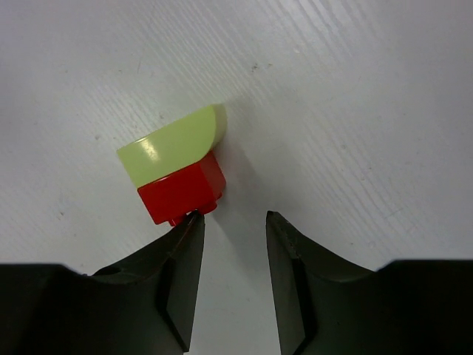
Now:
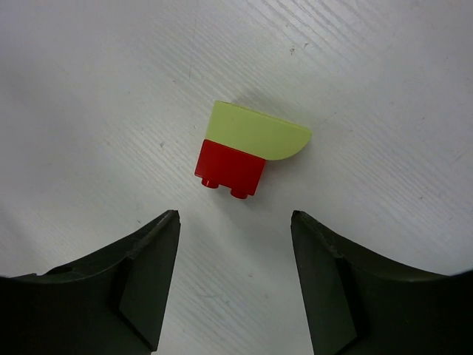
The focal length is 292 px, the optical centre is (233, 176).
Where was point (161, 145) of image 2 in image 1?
[96, 136]
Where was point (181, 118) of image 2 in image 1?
[123, 114]
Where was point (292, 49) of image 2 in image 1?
[254, 67]
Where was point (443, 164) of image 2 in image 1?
[381, 215]
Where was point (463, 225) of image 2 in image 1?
hidden
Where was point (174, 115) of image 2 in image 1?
[116, 109]
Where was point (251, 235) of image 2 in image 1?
hidden
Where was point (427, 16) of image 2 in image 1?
[397, 65]
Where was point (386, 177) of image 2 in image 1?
[325, 217]
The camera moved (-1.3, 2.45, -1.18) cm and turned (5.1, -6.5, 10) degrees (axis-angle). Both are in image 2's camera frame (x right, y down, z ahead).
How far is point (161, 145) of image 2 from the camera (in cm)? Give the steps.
In image 1: (96, 136)
Lens distortion: small
With the camera's turn undone = (96, 136) rotated by (-5.1, 6.5, -10) degrees = (133, 184)
Shift in y = 184 − 145 = 39 px
Pixels from centre = 184 − 176 = 8 px
Depth = (focal length × move down − pixels from centre × move ahead) / shift = (292 × 2.45 − 8 × (-1.18)) / 39 = (715.4 − (-9.44)) / 39 = 724.84 / 39 = 18.6 cm
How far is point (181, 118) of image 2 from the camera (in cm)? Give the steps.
In image 1: (123, 114)
Lens distortion: small
With the camera's turn undone = (123, 114) rotated by (-5.1, 6.5, -10) degrees = (154, 159)
Shift in y = 159 − 118 = 41 px
Pixels from centre = 159 − 176 = -17 px
Depth = (focal length × move down − pixels from centre × move ahead) / shift = (292 × 2.45 − (-17) × (-1.18)) / 41 = (715.4 − 20.06) / 41 = 695.34 / 41 = 17.0 cm
